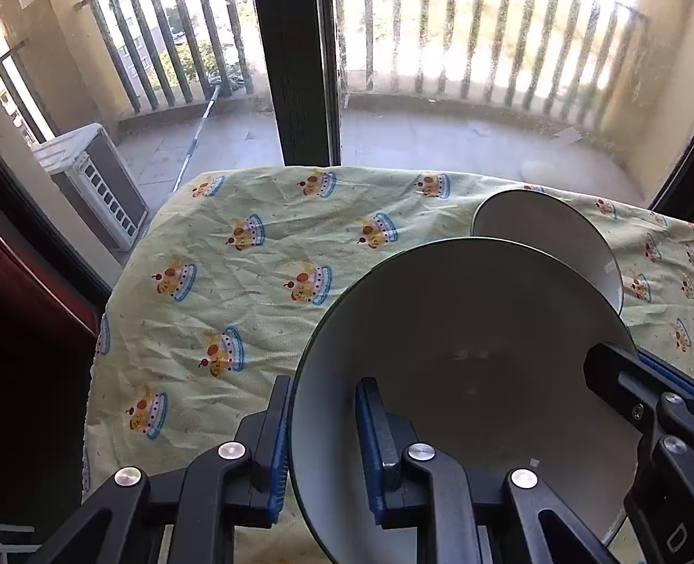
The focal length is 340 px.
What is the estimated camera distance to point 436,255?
0.385ft

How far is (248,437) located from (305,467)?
17mm

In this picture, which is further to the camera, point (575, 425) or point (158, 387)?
point (158, 387)

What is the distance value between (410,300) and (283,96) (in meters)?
0.387

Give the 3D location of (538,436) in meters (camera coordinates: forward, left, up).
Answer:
(0.112, -0.078, -0.061)

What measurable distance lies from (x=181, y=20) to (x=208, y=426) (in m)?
1.999

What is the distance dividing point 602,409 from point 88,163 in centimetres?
143.1

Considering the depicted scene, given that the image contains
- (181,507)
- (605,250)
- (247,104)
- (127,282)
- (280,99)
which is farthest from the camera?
(247,104)

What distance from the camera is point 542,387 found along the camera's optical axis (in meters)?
0.117

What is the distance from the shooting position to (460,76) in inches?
17.26

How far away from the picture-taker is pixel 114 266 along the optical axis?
1.073 meters

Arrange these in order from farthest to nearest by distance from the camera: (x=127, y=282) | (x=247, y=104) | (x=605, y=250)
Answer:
(x=247, y=104)
(x=127, y=282)
(x=605, y=250)

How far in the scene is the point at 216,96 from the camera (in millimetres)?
1740

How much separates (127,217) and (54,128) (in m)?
1.079

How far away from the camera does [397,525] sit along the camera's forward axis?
2.40 inches

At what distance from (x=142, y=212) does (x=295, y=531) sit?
1.559 metres

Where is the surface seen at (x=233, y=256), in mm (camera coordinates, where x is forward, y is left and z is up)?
(284, 98, 22)

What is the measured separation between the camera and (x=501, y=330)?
12.3 cm

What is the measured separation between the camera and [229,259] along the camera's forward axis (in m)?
0.282

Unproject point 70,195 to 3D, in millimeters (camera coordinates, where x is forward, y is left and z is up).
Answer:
(921, 994, 333)

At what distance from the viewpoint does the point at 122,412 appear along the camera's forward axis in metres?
0.205

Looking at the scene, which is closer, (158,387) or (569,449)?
(569,449)

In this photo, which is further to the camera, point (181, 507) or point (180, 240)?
point (180, 240)
